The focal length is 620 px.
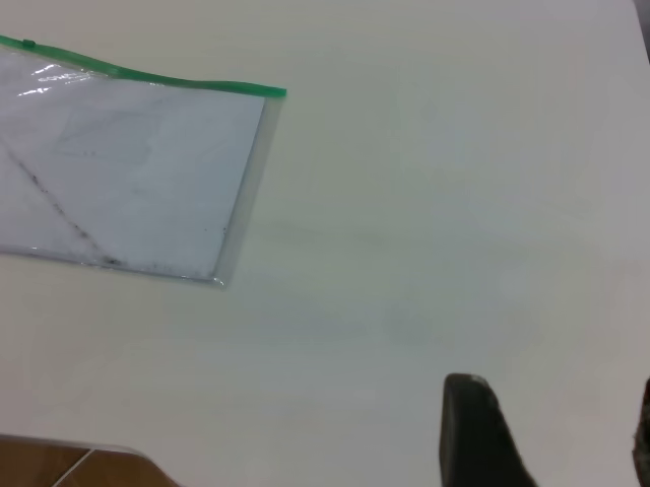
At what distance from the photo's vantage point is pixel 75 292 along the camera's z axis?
533mm

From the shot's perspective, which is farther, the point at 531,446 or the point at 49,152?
the point at 49,152

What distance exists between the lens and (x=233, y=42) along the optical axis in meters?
0.677

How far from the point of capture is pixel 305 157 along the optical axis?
0.600 metres

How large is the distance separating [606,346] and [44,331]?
459mm

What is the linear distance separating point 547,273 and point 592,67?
254 mm

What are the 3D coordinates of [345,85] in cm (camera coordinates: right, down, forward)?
(2.7, -17.0, 64.3)

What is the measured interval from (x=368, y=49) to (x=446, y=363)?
355mm

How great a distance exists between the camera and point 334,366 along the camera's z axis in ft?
1.633

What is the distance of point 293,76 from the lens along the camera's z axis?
0.650 metres

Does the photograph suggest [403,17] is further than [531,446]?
Yes

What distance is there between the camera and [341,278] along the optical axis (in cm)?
53.7

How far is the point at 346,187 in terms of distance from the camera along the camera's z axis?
1.911 ft

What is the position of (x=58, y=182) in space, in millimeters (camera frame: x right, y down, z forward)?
(-246, -63, 588)

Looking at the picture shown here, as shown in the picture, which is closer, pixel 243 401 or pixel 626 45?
pixel 243 401

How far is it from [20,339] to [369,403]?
0.289 meters

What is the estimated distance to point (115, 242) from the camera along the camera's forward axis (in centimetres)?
55.3

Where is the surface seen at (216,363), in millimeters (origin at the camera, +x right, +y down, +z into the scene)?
(-83, 93, 501)

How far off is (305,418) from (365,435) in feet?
0.156

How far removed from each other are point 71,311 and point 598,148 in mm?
504

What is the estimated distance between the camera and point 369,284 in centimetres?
53.4
